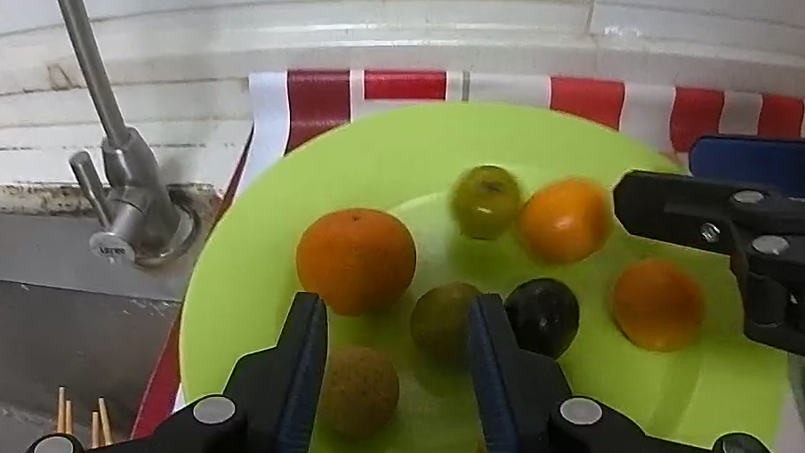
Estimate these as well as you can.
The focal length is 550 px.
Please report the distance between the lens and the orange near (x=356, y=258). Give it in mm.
176 millimeters or so.
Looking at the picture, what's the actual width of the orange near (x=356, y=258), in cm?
Something like 4.1 centimeters.
